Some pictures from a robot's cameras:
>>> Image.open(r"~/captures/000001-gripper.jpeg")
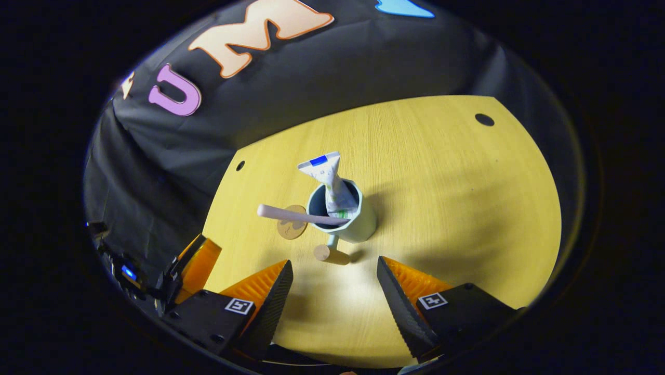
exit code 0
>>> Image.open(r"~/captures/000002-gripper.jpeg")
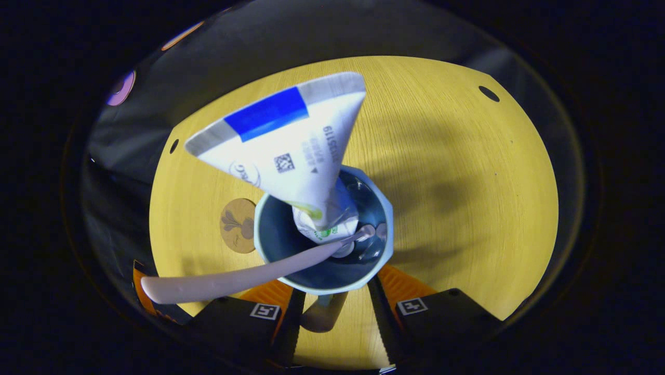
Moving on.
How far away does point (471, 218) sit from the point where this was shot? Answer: roughly 14.8 cm
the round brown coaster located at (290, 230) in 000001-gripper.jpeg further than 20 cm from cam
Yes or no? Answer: yes
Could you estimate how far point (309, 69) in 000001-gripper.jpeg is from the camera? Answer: roughly 34.2 cm
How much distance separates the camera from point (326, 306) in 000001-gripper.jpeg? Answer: roughly 22.2 cm
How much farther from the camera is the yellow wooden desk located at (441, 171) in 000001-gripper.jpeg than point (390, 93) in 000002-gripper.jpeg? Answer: 5.5 cm
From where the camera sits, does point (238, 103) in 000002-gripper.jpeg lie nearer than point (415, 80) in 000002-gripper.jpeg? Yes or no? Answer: no
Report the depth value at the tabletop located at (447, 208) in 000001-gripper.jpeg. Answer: roughly 23.2 cm
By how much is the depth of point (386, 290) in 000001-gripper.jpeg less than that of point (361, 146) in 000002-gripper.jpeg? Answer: 8.9 cm
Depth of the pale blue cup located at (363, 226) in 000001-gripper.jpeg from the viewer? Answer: roughly 22.0 cm
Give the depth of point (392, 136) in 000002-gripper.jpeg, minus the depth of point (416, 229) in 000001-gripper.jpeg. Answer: -4.7 cm
